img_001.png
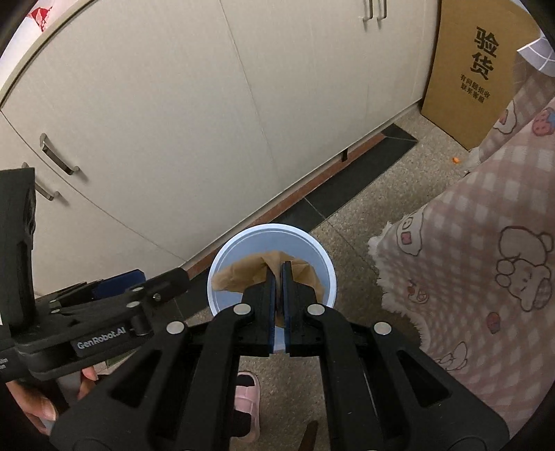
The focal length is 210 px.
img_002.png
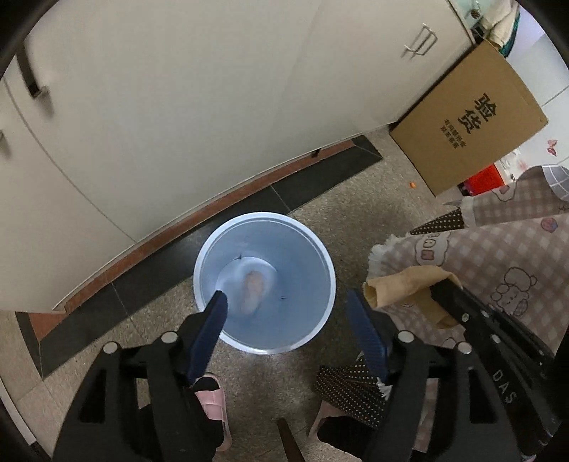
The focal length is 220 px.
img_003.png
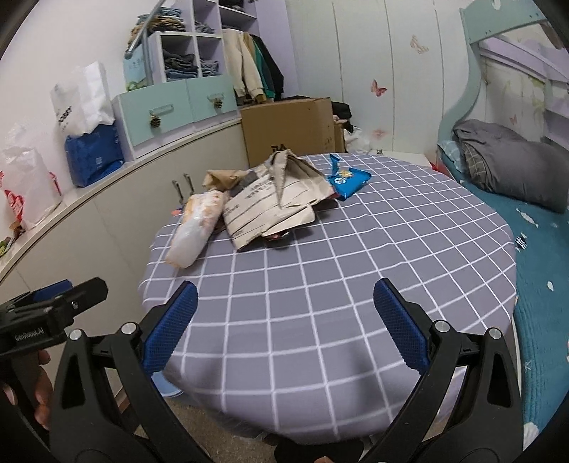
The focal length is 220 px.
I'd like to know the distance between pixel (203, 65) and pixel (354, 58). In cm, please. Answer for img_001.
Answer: 38.9
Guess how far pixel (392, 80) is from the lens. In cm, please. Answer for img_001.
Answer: 57.1
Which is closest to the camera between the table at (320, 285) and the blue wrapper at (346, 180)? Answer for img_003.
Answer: table
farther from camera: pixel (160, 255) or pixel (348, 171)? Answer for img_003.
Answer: pixel (348, 171)
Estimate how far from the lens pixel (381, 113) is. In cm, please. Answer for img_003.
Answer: 141.0
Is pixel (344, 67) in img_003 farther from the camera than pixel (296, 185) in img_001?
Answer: yes
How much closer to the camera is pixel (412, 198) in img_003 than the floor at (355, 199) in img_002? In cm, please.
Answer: 48.4
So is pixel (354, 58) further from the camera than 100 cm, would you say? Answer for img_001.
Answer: no
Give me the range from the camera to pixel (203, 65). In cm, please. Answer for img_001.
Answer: 27.1
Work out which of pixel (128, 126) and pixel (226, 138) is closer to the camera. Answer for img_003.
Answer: pixel (128, 126)
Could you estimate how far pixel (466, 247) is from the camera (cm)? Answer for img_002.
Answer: 21.5
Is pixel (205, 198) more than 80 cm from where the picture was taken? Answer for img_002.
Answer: no
